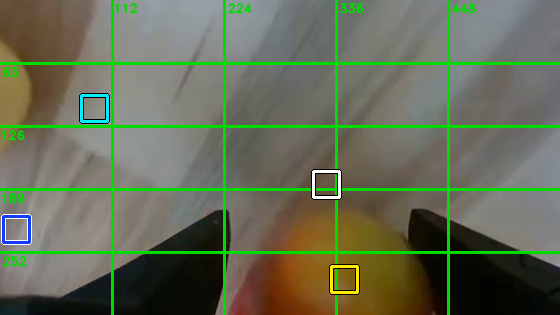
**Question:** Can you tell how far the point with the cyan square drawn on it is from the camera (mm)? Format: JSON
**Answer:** {"result_mm": 108}

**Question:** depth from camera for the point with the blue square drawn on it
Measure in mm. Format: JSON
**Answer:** {"result_mm": 130}

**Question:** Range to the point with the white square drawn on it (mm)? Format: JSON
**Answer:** {"result_mm": 112}

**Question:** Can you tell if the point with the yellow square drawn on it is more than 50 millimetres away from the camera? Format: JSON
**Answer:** {"result": true}

